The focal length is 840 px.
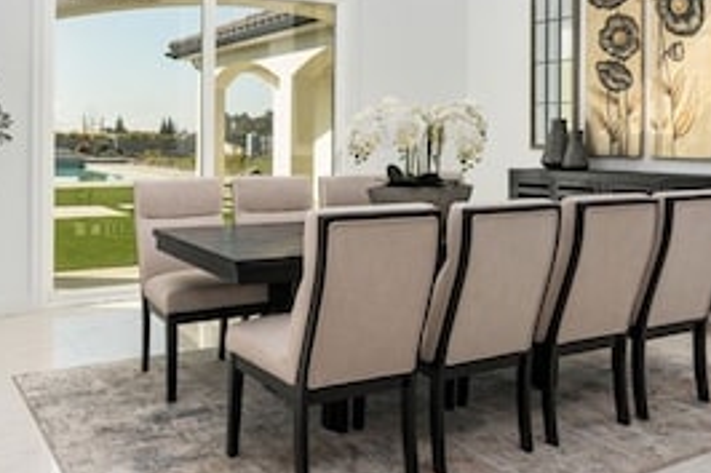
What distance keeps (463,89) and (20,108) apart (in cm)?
343

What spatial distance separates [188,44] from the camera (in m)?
5.69

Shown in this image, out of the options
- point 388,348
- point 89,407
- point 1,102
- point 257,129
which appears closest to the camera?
point 388,348

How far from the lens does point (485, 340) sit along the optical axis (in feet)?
9.30

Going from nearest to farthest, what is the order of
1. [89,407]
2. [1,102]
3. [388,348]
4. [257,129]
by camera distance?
[388,348] → [89,407] → [1,102] → [257,129]

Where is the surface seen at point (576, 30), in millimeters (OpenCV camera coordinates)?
(1542, -1447, 5692)

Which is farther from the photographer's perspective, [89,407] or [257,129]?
[257,129]

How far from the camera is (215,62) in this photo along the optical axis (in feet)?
18.9

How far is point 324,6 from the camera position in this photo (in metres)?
6.21

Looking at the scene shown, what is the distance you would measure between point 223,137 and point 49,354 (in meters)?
2.14

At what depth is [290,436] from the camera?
3.12 meters

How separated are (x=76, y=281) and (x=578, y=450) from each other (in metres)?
3.61

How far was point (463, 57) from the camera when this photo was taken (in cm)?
676

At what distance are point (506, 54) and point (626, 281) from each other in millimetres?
3610

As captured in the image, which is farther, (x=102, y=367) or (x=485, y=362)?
(x=102, y=367)

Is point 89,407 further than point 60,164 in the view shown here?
No

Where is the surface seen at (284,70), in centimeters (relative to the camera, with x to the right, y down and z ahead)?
(-53, -125, 613)

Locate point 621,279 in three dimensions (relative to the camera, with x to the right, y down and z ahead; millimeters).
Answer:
(981, 145, 3119)

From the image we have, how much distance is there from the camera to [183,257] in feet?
10.5

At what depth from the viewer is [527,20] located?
6.13 metres

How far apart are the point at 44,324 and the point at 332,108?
259 centimetres

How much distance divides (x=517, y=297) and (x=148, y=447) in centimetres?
137

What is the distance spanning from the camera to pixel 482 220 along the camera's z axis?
2.63 m
